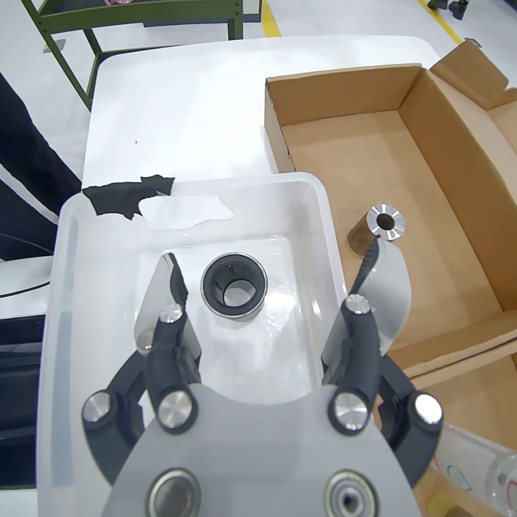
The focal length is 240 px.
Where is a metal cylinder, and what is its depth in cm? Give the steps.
Location: (385, 221)
Edges: (347, 240), (401, 214)
Apparent span = sqrt((401 - 347)^2 + (240 - 214)^2) = 60 px
Actual span ≈ 6.0 cm
Depth = focal length * actual span / apparent span = 240 * 6.0 / 60 = 24.0 cm
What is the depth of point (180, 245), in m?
0.257
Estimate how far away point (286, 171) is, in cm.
24.6
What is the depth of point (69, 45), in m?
1.277
